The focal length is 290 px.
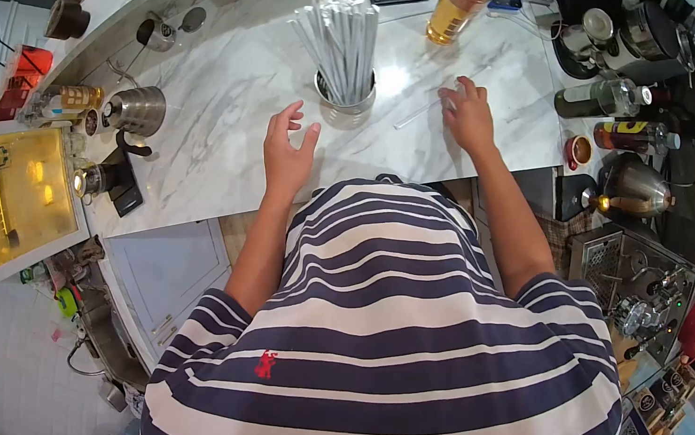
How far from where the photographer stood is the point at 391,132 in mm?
567

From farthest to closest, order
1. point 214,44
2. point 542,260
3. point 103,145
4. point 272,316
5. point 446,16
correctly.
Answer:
1. point 103,145
2. point 214,44
3. point 446,16
4. point 542,260
5. point 272,316

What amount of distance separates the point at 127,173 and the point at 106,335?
935 mm

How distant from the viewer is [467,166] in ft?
1.850

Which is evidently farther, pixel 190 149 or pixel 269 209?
pixel 190 149

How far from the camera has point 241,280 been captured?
0.420 metres

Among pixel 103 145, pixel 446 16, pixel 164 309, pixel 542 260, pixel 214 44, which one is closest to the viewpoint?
pixel 542 260

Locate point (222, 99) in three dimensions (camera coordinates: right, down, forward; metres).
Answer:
(-0.282, -0.267, 0.573)

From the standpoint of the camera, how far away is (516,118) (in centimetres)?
52.9

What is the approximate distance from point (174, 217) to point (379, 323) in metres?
0.658

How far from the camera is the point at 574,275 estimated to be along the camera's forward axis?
52.0 centimetres

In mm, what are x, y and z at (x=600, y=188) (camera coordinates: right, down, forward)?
(639, -71, 516)

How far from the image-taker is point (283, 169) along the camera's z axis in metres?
0.427

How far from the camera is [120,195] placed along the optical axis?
0.642m

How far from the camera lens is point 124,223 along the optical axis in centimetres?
67.5

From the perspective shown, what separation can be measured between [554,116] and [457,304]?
0.581 m

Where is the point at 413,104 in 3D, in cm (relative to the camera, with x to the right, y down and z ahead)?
(13.6, -23.0, 54.8)

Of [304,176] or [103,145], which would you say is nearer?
[304,176]

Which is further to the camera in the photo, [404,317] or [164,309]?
[164,309]

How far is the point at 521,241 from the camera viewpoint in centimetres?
34.2

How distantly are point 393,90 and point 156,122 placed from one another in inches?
22.51

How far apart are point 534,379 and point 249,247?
1.340 ft

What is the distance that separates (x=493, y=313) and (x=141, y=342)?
1151mm
